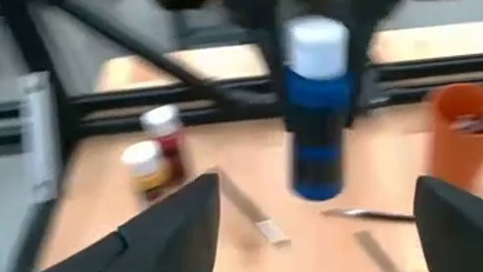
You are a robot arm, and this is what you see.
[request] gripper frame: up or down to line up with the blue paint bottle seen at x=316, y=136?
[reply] down
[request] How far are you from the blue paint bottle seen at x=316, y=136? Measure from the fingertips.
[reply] 127 mm
